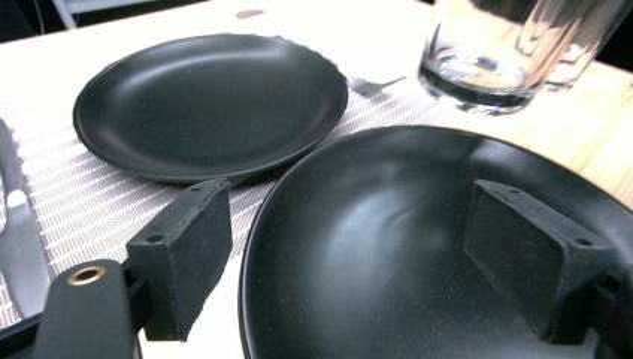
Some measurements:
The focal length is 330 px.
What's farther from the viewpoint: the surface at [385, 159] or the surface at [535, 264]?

the surface at [385, 159]

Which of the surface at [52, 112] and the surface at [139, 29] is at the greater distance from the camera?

the surface at [139, 29]

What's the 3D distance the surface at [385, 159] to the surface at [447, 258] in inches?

around 2.8 in

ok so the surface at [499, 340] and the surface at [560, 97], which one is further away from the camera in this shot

the surface at [560, 97]

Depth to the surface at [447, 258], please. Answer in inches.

around 7.1 in

